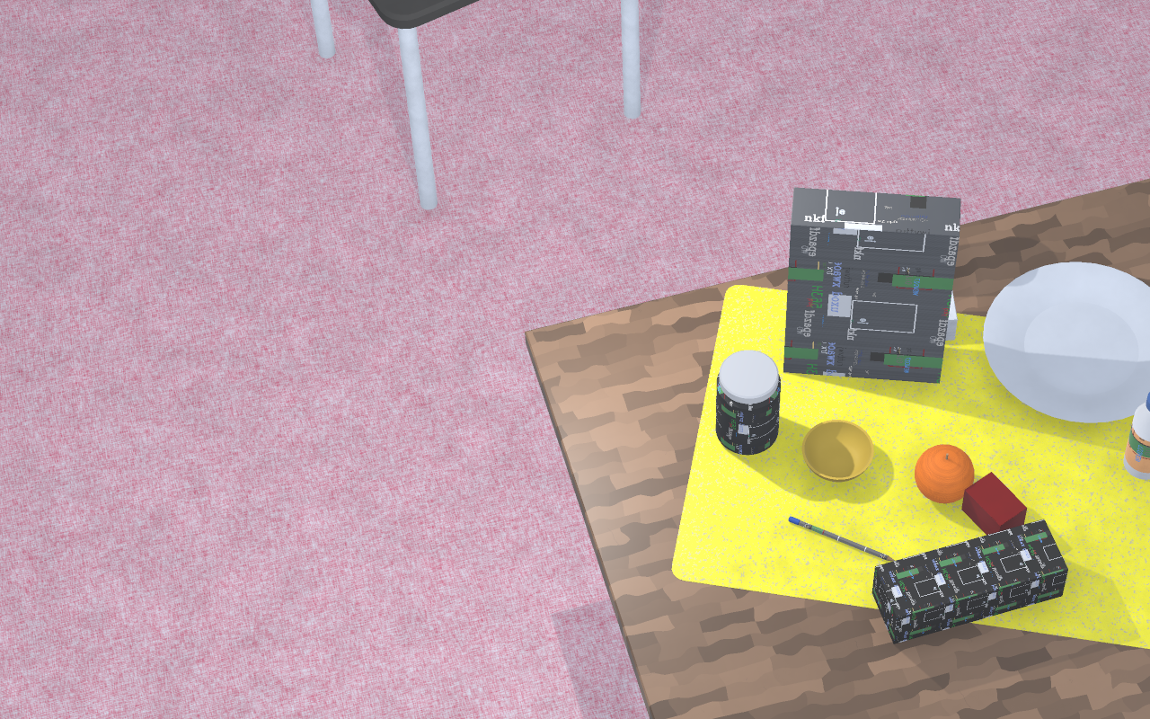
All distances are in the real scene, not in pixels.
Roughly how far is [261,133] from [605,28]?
2.006 ft

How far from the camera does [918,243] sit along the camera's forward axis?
10.113 ft

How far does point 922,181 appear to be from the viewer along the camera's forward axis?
4333mm

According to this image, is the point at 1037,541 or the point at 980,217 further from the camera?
the point at 980,217

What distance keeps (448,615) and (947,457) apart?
100.0cm

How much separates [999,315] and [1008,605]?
1.372 ft

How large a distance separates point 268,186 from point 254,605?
2.589ft

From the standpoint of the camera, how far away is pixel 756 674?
3.082 m

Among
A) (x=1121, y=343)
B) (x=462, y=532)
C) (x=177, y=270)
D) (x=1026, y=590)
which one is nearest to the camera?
(x=1026, y=590)

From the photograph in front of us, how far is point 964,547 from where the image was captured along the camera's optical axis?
3097 mm

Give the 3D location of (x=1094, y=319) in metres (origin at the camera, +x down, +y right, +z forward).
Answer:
(-0.050, 0.651, 3.350)

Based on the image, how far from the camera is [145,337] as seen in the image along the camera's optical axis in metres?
4.207

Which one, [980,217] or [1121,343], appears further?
[980,217]

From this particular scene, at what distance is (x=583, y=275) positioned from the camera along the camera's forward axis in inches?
167.23

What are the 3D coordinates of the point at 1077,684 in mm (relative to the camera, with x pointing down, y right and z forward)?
(372, 575, 3060)

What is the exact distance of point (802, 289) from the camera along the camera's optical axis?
3.180 metres

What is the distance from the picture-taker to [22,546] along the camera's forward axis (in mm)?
3991
